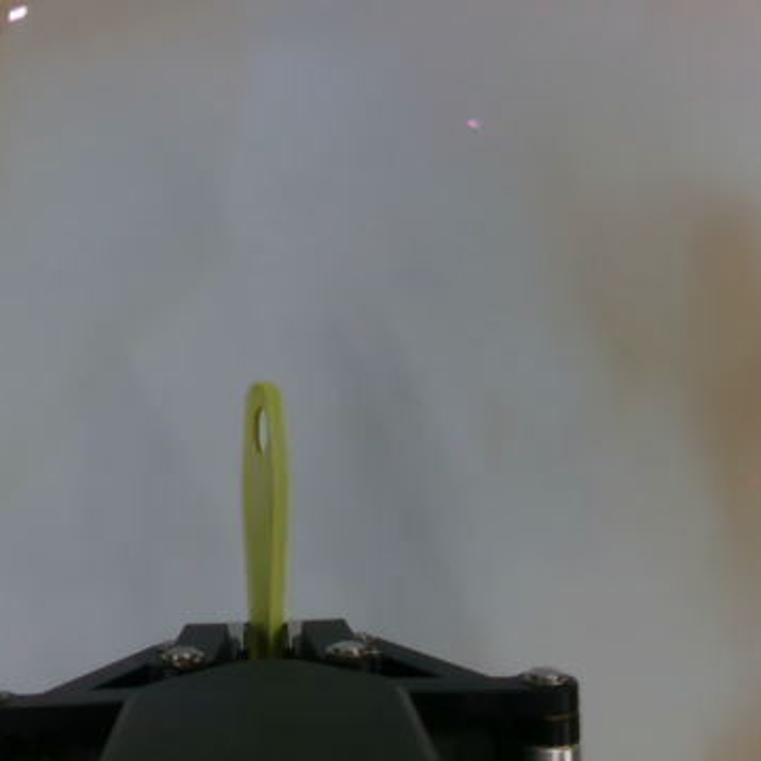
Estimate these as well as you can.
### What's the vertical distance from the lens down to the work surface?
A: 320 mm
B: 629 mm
A: 320 mm

